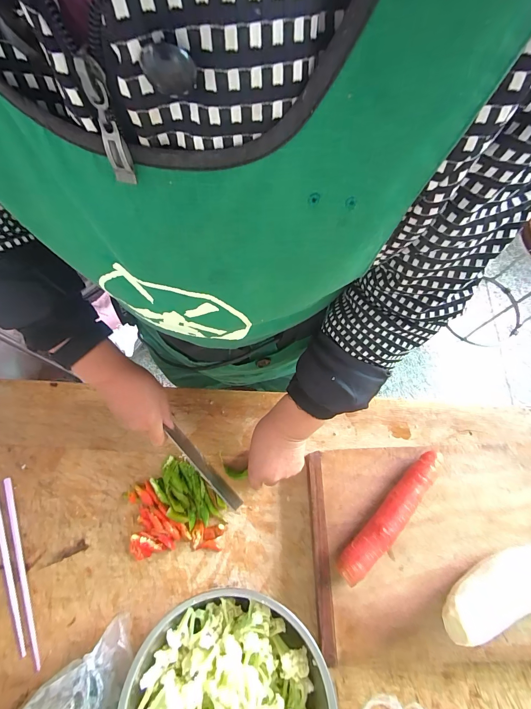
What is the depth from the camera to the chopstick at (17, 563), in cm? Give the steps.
Edge pixels: (5, 477), (36, 671)
Actual span across the view ~ 26.6 cm
Span in the image = sqrt((36 - 5)**2 + (671 - 477)**2) = 196 px
Focal length ~ 310 px
Depth = focal length * actual span / span in the image = 310 * 26.6 / 196 = 42.1 cm
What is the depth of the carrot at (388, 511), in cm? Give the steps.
Edge pixels: (437, 458), (342, 577)
Actual span across the view ~ 19.7 cm
Span in the image = sqrt((437 - 342)**2 + (577 - 458)**2) = 152 px
Depth = focal length * actual span / span in the image = 310 * 19.7 / 152 = 40.2 cm
